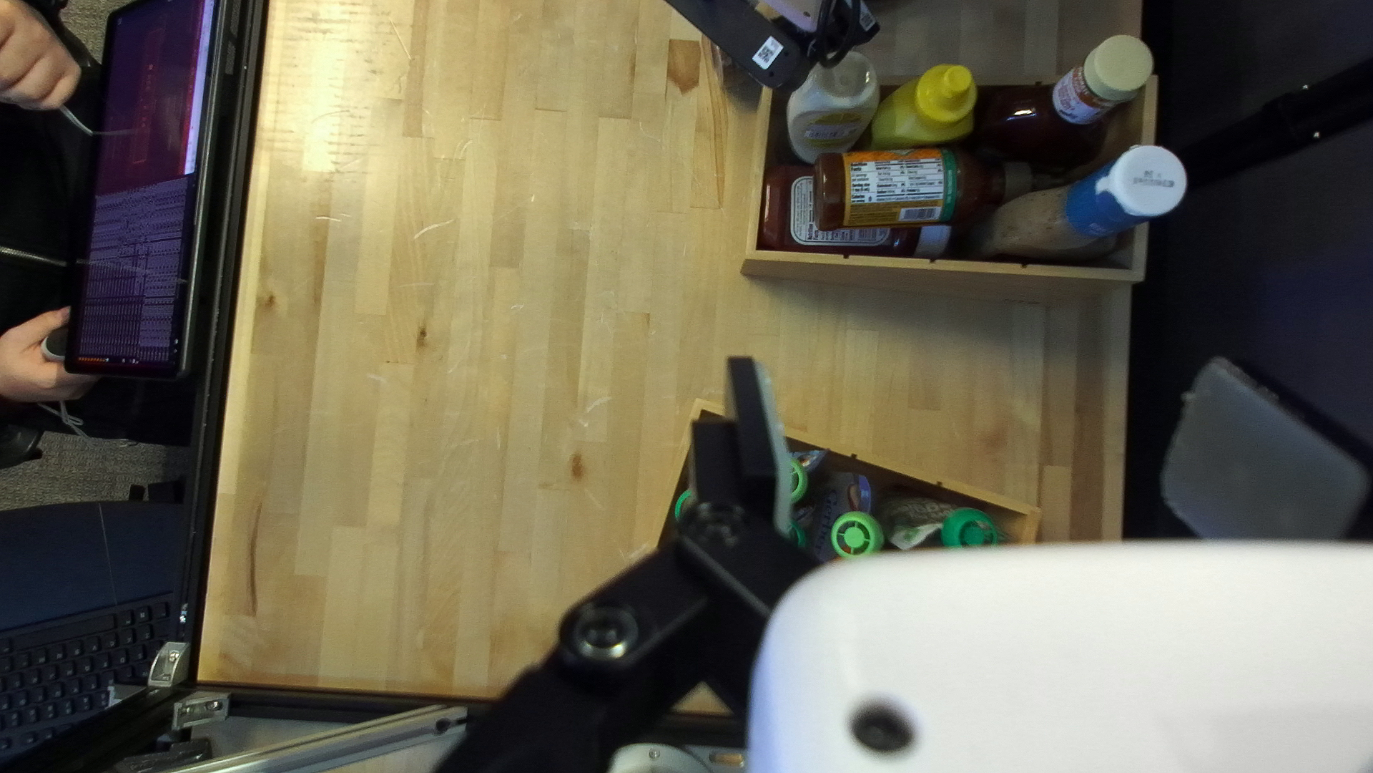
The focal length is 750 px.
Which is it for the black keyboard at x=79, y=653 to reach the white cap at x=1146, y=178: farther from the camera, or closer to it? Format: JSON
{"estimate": "closer"}

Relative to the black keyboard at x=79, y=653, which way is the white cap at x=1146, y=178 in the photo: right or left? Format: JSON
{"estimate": "right"}

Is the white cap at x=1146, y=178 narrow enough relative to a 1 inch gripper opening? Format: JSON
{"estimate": false}

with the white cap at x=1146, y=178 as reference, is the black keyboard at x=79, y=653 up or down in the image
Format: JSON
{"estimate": "down"}

